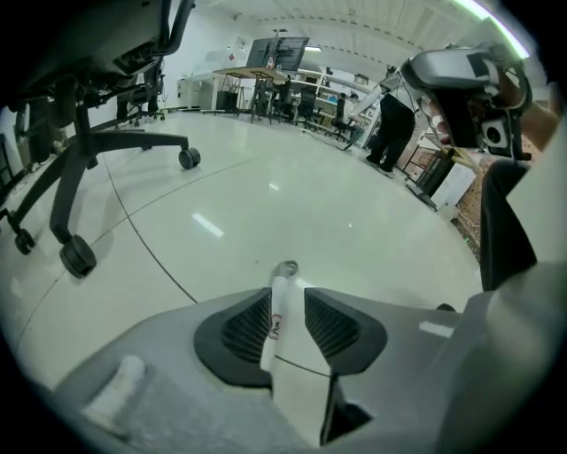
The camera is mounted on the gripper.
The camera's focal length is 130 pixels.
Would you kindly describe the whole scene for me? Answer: This is a wide, fisheye view of a bright indoor workspace with a glossy, pale tiled floor. A black wheeled chair is on the left, and desks, a screen and a person in dark trousers are in the background. A gripper with dark ridged jaws is in the foreground, with a white, stick-like object between them.
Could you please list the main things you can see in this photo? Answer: Gripper jaws, office chair, desk, monitor, person, tiled floor
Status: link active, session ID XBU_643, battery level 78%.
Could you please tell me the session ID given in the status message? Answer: The session ID is XBU_643.
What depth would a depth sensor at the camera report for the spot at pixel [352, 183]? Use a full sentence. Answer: Judging by eye, the spot at pixel [352, 183] is 60 centimeters from the camera.
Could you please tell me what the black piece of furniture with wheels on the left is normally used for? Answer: It is an office chair, normally used for sitting at a desk while working.
